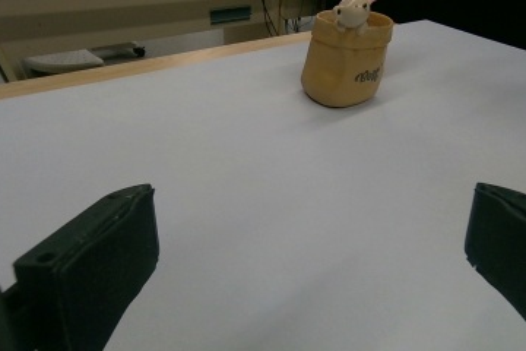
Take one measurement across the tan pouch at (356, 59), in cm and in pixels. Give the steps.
Real size: about 7.6 cm
Endpoints: (309, 49), (383, 66)
Size in the image = sqrt((383 - 309)^2 + (66 - 49)^2) = 76 px
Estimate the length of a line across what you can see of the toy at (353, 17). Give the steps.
Real size: about 2.6 cm
Endpoints: (336, 17), (367, 17)
Size in the image = 367 - 336 = 31 px
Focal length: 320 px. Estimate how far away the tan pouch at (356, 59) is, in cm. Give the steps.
Depth = focal length * real size / size in the image = 320 * 7.6 / 76 = 32.0 cm
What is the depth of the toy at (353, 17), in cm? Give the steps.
Depth = focal length * real size / size in the image = 320 * 2.6 / 31 = 26.8 cm
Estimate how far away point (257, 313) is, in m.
0.158
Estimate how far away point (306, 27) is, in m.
1.725
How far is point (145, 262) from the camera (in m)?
0.083
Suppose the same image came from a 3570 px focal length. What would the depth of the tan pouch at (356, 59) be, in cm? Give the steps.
Depth = focal length * real size / size in the image = 3570 * 7.6 / 76 = 357.0 cm
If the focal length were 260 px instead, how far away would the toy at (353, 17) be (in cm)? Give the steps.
Depth = focal length * real size / size in the image = 260 * 2.6 / 31 = 21.8 cm
